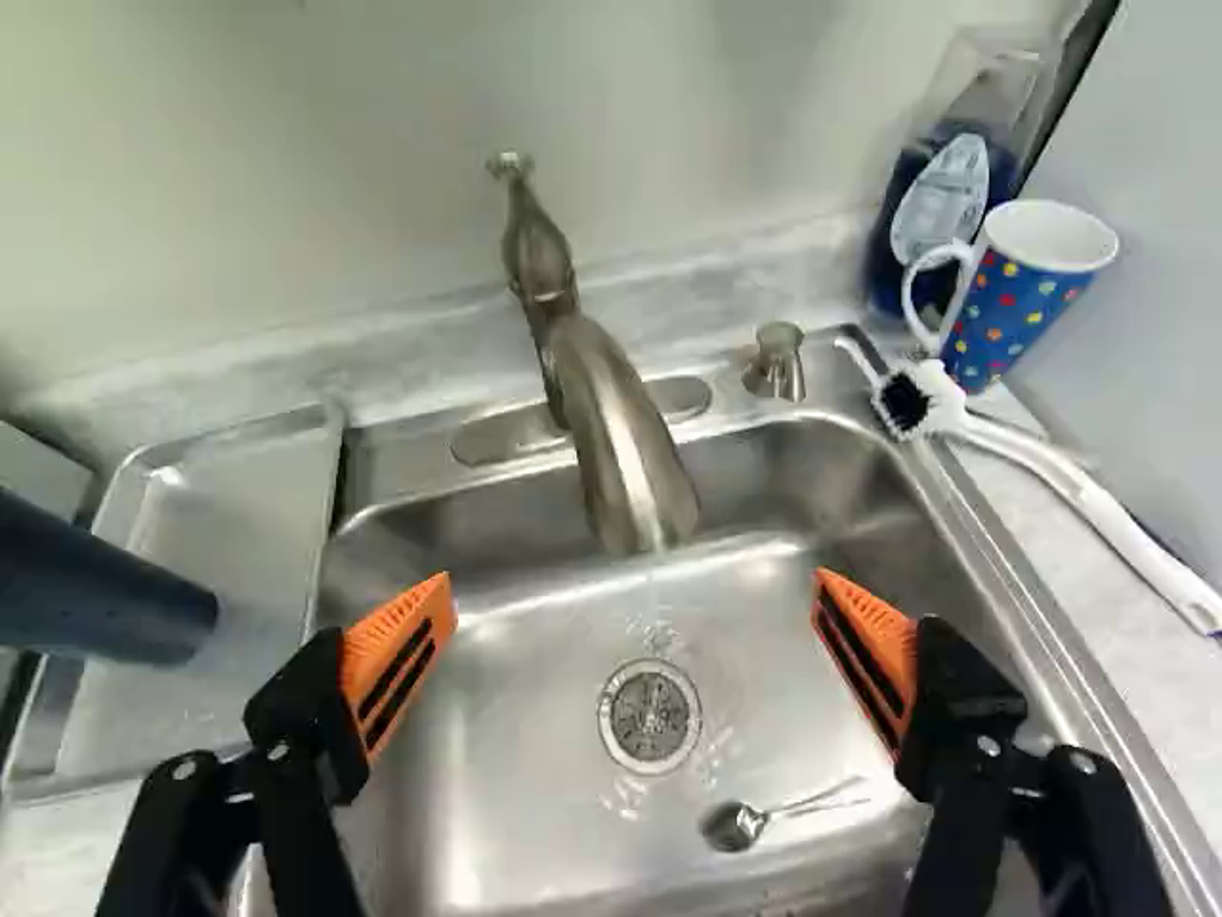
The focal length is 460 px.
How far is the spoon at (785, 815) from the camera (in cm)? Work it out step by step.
Physical size ≈ 16.2 cm
Edges: (703, 832), (866, 799)
Apparent size = √((866 - 703)² + (832 - 799)²) = 166 px
Depth = focal length × physical size / apparent size = 460 × 16.2 / 166 = 44.9 cm
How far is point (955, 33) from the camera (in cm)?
31.6
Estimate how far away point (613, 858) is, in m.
0.44
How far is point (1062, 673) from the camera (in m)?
0.30
